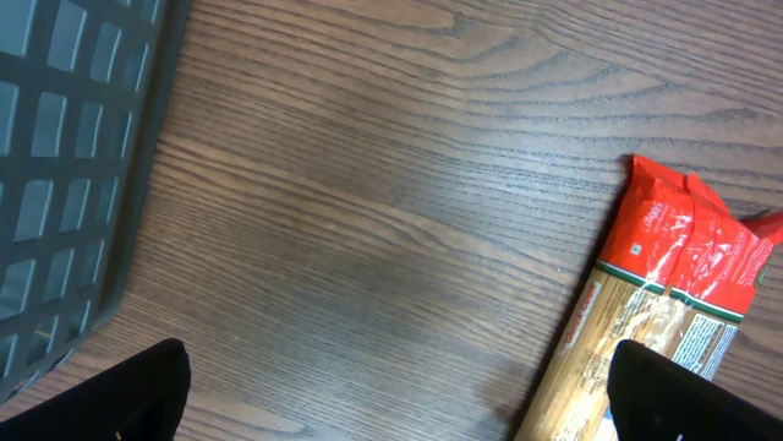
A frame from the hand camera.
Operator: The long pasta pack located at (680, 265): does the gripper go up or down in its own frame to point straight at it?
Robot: Down
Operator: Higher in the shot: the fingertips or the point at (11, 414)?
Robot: The fingertips
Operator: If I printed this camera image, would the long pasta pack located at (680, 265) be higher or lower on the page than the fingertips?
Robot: Higher
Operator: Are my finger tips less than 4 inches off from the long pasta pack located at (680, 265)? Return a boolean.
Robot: False
